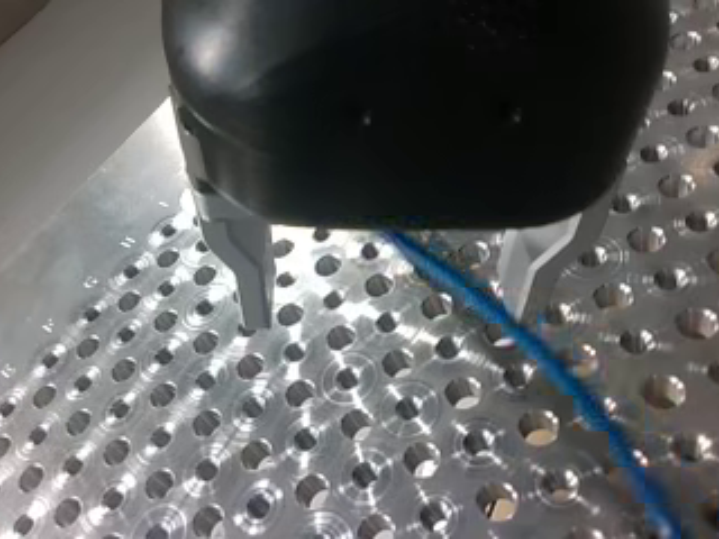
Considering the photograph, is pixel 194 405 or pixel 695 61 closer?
pixel 194 405

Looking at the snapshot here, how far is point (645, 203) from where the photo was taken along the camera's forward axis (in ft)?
0.61

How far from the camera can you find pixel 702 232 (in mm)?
176

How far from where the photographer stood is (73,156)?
164.4 cm

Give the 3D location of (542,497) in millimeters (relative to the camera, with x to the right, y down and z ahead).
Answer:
(40, 50, 148)

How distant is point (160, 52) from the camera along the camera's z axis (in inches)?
71.72

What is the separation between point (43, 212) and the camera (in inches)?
60.32

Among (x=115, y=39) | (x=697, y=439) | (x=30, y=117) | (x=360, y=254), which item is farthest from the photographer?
(x=115, y=39)

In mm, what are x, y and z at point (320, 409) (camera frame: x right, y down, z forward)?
(-10, 37, 180)

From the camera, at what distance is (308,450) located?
0.17 metres

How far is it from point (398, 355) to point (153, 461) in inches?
2.91

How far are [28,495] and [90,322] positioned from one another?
60 mm

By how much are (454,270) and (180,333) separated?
0.09 m

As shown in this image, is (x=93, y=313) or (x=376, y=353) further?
(x=93, y=313)

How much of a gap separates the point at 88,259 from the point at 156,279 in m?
0.04

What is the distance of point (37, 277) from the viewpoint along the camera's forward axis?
25.4 cm

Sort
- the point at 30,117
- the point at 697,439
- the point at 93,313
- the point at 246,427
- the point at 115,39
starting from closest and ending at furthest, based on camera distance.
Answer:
the point at 697,439 → the point at 246,427 → the point at 93,313 → the point at 30,117 → the point at 115,39

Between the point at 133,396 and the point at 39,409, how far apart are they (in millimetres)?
34

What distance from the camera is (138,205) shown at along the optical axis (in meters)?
0.26

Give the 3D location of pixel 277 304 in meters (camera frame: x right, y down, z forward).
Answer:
(-0.025, 0.011, 0.208)

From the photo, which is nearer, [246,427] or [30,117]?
[246,427]

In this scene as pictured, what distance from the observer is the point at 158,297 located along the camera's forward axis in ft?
0.74

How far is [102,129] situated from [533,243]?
1.70 m
